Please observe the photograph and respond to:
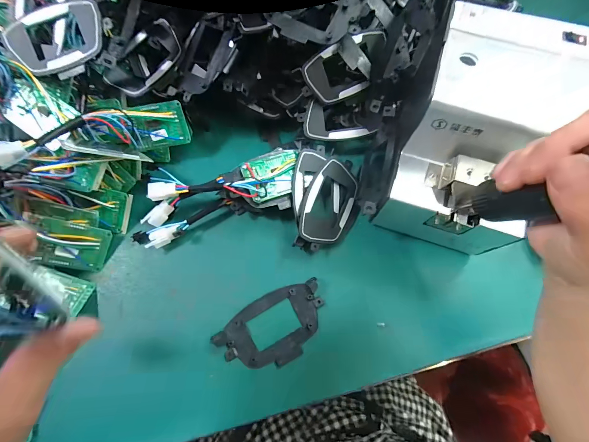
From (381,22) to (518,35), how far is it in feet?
0.430

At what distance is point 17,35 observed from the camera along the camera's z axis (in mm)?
283

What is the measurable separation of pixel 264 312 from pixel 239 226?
0.105m

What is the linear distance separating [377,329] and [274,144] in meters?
0.263

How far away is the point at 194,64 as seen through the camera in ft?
1.070

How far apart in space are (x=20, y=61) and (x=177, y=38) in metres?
0.160

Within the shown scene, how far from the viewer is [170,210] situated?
1.045ft

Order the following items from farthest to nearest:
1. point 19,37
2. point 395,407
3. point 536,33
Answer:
point 395,407 → point 19,37 → point 536,33

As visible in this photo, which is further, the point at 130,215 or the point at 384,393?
the point at 384,393

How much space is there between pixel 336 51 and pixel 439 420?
539mm

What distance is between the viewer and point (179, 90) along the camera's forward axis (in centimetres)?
32.2

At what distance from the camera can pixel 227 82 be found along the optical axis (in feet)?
1.069

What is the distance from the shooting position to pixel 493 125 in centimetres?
21.3

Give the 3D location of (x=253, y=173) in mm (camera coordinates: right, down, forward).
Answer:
(-46, -53, 309)

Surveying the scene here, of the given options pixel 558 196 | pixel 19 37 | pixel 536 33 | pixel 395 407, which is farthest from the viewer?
pixel 395 407

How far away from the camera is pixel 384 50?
0.314 meters

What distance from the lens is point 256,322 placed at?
0.296 m

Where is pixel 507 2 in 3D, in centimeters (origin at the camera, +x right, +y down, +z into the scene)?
(32.8, -33.6, 42.5)

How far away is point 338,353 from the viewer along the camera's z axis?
0.294 m

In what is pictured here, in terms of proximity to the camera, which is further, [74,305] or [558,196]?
[74,305]

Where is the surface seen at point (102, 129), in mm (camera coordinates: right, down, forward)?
(-229, -110, 329)

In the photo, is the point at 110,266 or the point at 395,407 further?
the point at 395,407
